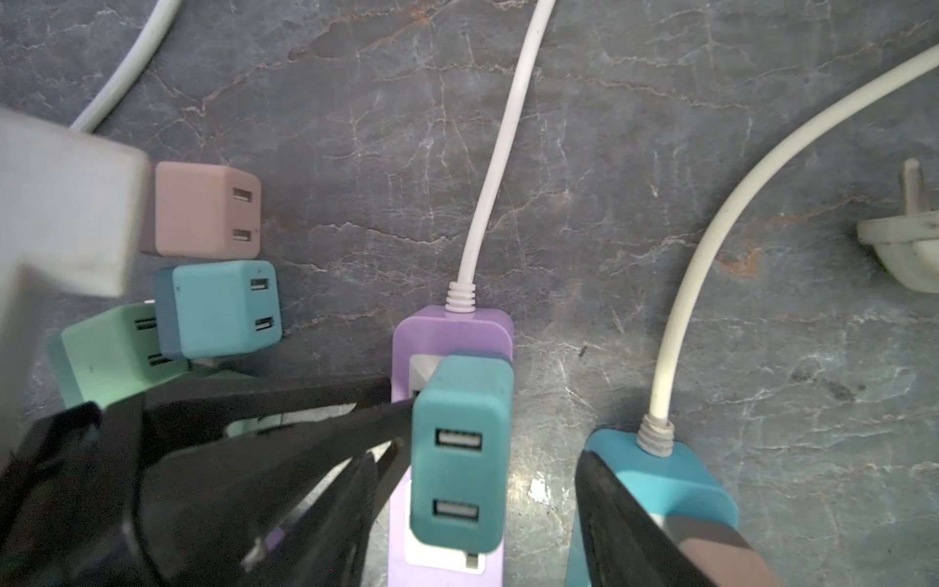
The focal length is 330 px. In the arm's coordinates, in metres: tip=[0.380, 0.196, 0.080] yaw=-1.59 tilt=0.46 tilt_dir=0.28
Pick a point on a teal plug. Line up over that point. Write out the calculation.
Teal plug: at (461, 429)
Spot straight below the gripper: (470, 471)
Gap right in the image ≈ -0.001 m
Gap up in the image ≈ 0.016 m
Image right, in the arm's axes = (cos(yaw), sin(yaw)) = (cos(-1.59), sin(-1.59)) = (-0.019, -1.000)
Image up, in the arm's axes = (-sin(yaw), cos(yaw)) = (1.000, -0.019)
Move = gap right × image right + gap up × image up = -0.001 × (-0.019, -1.000) + 0.016 × (1.000, -0.019) = (0.016, 0.001) m
New position = tip + move = (0.380, 0.196) + (0.016, 0.001) = (0.396, 0.197) m
Length of the move = √(0.016² + 0.001²) = 0.016 m
Lined up already (within 0.02 m)? 0.016 < 0.02, so yes
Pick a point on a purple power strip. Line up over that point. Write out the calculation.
Purple power strip: at (441, 333)
Spot straight below the gripper: (470, 471)
Gap right in the image ≈ -0.017 m
Gap up in the image ≈ 0.031 m
Image right, in the arm's axes = (cos(yaw), sin(yaw)) = (cos(-1.59), sin(-1.59)) = (-0.019, -1.000)
Image up, in the arm's axes = (-sin(yaw), cos(yaw)) = (1.000, -0.019)
Move = gap right × image right + gap up × image up = -0.017 × (-0.019, -1.000) + 0.031 × (1.000, -0.019) = (0.031, 0.016) m
New position = tip + move = (0.380, 0.196) + (0.031, 0.016) = (0.411, 0.212) m
Length of the move = √(0.031² + 0.016²) = 0.035 m
Lined up already (within 0.02 m)? 0.035 ≥ 0.02, so no
